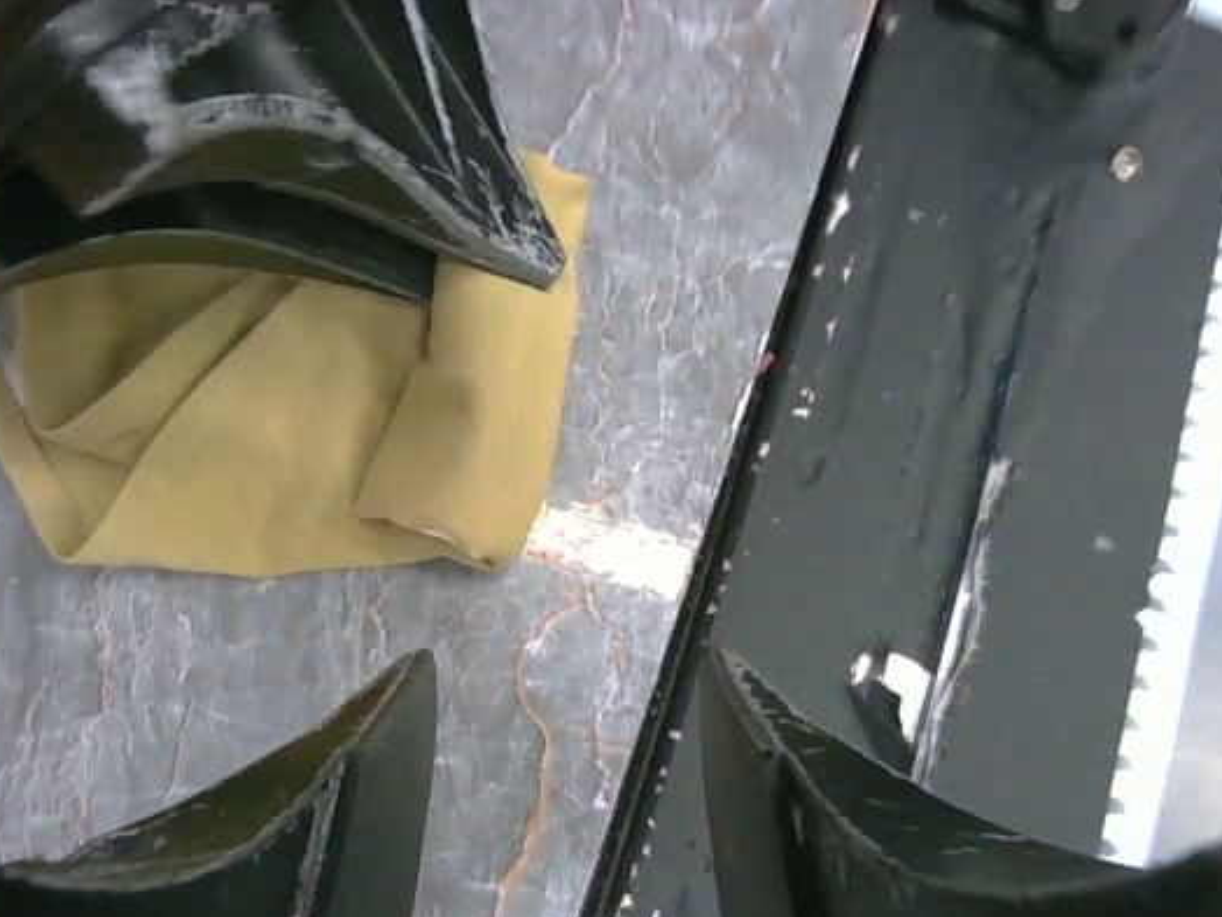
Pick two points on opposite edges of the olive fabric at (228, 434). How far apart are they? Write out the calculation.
True span ≈ 13.3 cm
Endpoints: (18, 489), (569, 347)
Span in pixels = √((569 − 18)² + (489 − 347)²) = 569 px
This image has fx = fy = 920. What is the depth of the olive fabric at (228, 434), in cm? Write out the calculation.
Depth = focal length × true span ÷ span in pixels = 920 × 13.3 ÷ 569 = 21.5 cm
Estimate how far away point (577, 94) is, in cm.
24.7
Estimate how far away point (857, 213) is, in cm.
25.2
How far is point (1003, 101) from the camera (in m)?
0.26
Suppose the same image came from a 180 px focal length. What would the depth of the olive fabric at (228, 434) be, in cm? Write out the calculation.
Depth = focal length × true span ÷ span in pixels = 180 × 13.3 ÷ 569 = 4.2 cm
